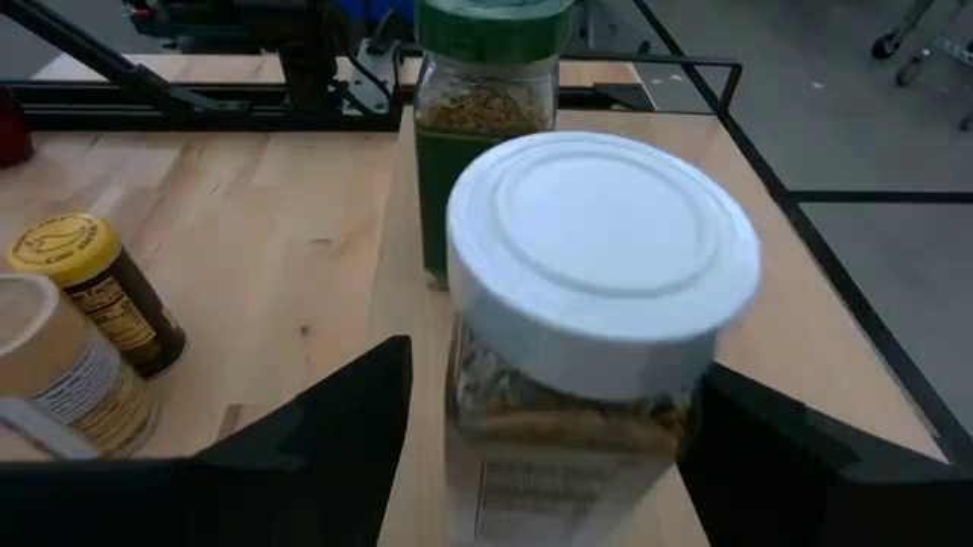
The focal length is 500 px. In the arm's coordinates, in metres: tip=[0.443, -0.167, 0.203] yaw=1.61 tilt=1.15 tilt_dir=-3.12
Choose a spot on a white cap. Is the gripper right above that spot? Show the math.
White cap: pixel (605, 245)
Going straight down, the gripper lands at: (537, 361)
Error right in the picture ≈ 0.003 m
Error up in the picture ≈ -0.014 m, after correcting for the viewing angle (in raw pixels, the point is above the landing spot)
Picture right, in the arm's axes = (cos(yaw), sin(yaw)) = (cos(1.61), sin(1.61)) = (-0.039, 0.999)
Picture up, in the arm's axes = (-sin(yaw), cos(yaw)) = (-0.999, -0.039)
Move = error right · picture right + error up · picture up = 0.003 · (-0.039, 0.999) + (-0.014) · (-0.999, -0.039) = (0.014, 0.004) m
New position = tip + move = (0.443, -0.167) + (0.014, 0.004) = (0.457, -0.163) m
Distance to move = √(0.014² + 0.004²) = 0.015 m
Lined up (within 0.02 m)? 0.015 < 0.02, so yes
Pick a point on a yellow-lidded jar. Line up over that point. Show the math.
Yellow-lidded jar: pixel (69, 249)
Going straight down, the gripper lands at: (537, 361)
Error right in the picture ≈ -0.231 m
Error up in the picture ≈ 0.128 m
Picture right, in the arm's axes = (cos(yaw), sin(yaw)) = (cos(1.61), sin(1.61)) = (-0.039, 0.999)
Picture up, in the arm's axes = (-sin(yaw), cos(yaw)) = (-0.999, -0.039)
Move = error right · picture right + error up · picture up = -0.231 · (-0.039, 0.999) + 0.128 · (-0.999, -0.039) = (-0.119, -0.236) m
New position = tip + move = (0.443, -0.167) + (-0.119, -0.236) = (0.324, -0.403) m
Distance to move = √((-0.119)² + (-0.236)²) = 0.264 m
Lined up already (within 0.02 m)? 0.264 ≥ 0.02, so no
